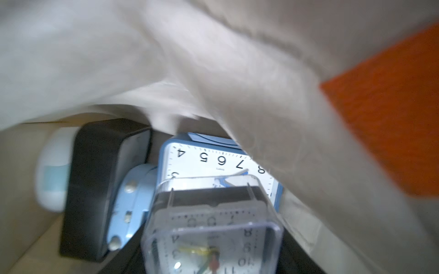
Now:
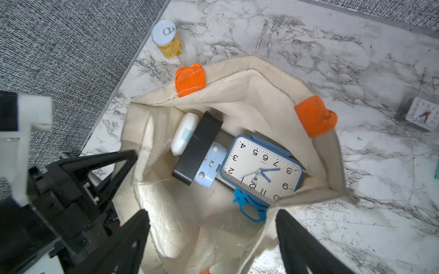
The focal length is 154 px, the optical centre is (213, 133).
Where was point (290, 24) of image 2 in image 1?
out of view
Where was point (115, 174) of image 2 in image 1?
moved
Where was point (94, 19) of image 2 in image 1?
out of view
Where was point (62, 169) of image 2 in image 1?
moved
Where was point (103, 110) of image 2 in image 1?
out of view
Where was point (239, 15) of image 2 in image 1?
out of view
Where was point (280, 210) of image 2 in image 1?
moved
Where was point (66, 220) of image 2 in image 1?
moved
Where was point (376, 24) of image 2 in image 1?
out of view
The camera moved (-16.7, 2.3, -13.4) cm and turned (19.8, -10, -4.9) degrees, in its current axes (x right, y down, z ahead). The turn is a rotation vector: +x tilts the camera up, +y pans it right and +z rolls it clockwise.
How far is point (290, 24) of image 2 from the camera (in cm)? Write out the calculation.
Match in image 1: out of view, so can't triangulate
Depth by eye ≈ 44.9 cm
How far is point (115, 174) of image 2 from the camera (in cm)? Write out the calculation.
Match in image 1: it moved, so can't triangulate
Depth by eye ≈ 20.4 cm
